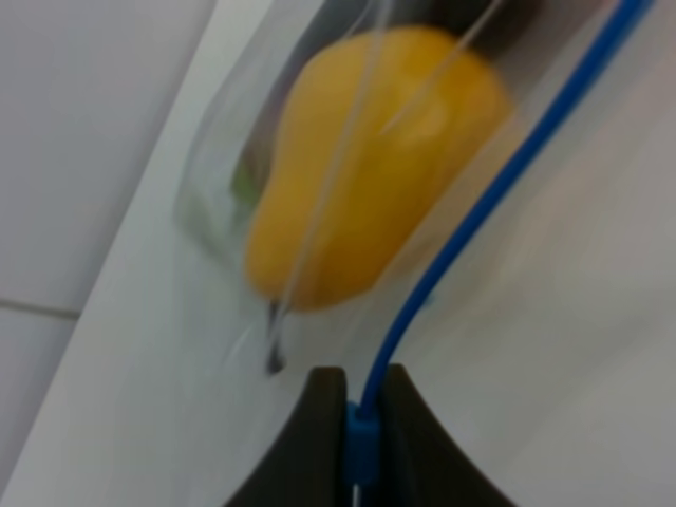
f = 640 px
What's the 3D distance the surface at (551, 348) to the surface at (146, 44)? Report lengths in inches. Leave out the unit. 12.9
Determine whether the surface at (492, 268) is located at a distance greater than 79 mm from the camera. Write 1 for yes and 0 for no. 1
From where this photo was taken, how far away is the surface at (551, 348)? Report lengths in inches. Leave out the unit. 6.2
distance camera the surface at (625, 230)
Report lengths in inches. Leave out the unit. 5.9
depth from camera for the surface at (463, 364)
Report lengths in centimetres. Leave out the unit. 17.2
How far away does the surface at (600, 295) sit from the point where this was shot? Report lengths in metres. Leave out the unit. 0.151
